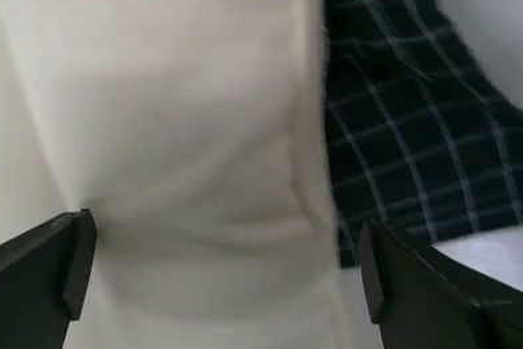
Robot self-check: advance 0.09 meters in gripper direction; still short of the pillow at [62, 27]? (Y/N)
N
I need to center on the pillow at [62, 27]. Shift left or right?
left
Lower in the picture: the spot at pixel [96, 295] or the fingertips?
the spot at pixel [96, 295]
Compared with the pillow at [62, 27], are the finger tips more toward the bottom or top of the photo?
bottom
